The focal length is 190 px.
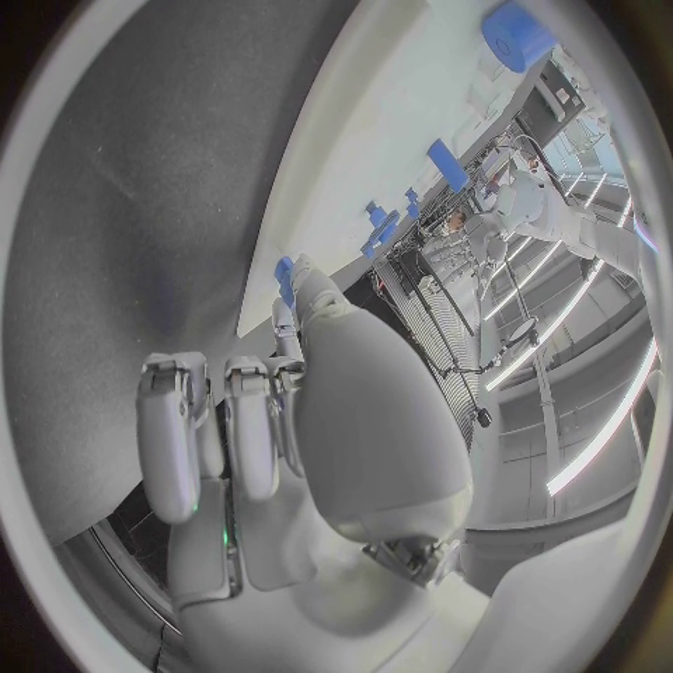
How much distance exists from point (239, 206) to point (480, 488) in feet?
8.701

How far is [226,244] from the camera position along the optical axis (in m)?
0.083

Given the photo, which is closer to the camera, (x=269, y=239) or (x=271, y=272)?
(x=269, y=239)

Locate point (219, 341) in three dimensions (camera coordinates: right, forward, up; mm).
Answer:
(-104, 159, -4)

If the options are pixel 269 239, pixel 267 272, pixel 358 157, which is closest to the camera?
pixel 358 157

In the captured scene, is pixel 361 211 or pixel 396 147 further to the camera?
pixel 361 211

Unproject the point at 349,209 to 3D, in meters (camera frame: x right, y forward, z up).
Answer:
(0.012, 0.115, 0.068)

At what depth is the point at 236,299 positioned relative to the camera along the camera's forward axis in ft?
0.433

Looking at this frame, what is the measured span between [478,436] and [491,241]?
2.316 meters

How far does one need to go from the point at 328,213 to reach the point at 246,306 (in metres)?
0.089

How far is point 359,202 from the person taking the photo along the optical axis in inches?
4.58

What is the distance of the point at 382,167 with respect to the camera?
3.69 inches

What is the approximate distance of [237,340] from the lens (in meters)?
0.198

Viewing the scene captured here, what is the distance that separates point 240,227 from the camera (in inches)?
3.23

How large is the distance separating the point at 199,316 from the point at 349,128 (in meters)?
0.118

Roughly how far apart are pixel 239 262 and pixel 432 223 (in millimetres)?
847

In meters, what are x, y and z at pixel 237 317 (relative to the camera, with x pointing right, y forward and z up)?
(-0.084, 0.157, 0.014)

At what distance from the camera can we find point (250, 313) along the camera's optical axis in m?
0.161

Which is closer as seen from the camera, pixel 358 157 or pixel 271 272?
pixel 358 157

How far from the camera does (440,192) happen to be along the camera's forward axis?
54.7 cm

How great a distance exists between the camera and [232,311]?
141 millimetres

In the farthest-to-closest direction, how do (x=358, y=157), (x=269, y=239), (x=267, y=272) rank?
1. (x=267, y=272)
2. (x=269, y=239)
3. (x=358, y=157)

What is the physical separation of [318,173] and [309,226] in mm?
30
